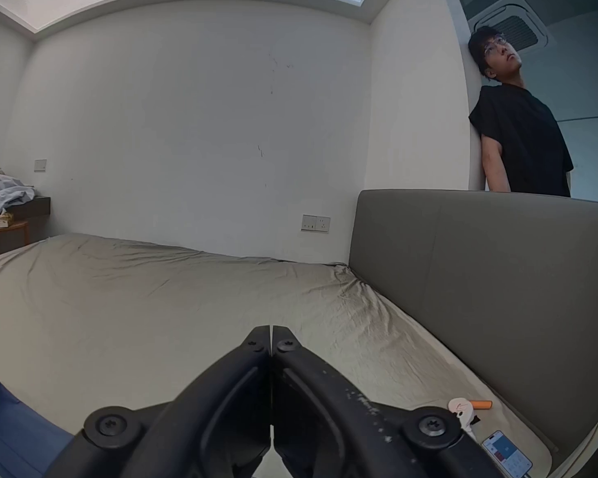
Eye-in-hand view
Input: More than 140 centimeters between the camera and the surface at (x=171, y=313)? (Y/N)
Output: N
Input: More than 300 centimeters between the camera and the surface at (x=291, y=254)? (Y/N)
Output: N
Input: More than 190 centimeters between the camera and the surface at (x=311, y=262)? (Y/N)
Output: N
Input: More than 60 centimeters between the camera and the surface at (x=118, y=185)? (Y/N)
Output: Y
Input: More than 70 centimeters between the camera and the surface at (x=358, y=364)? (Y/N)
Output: N
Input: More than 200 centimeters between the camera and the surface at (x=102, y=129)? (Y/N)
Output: N
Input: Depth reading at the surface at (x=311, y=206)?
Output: 141.2 centimeters
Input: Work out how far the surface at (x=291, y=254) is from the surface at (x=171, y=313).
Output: 89.5 centimeters
